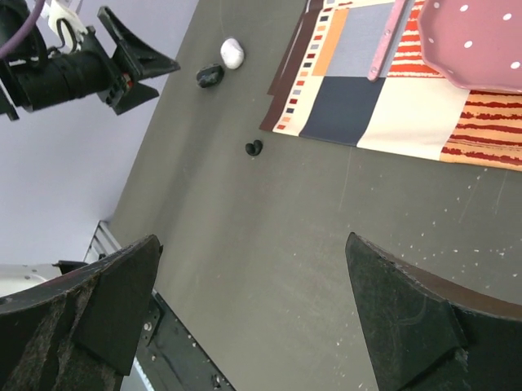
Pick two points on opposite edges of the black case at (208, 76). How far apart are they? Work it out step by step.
Real span ≈ 5.9 cm
Opposite edges: (196, 81), (224, 71)
Span in the image = √((224 - 196)² + (81 - 71)²) = 30 px
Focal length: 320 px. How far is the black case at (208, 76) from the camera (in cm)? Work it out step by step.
Distance from the camera = focal length · real span / span in the image = 320 · 5.9 / 30 = 62.9 cm
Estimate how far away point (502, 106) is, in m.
0.28
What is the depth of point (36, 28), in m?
0.37
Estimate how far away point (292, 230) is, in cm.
40.6
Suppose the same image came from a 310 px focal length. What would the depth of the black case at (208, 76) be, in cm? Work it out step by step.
Distance from the camera = focal length · real span / span in the image = 310 · 5.9 / 30 = 61.0 cm
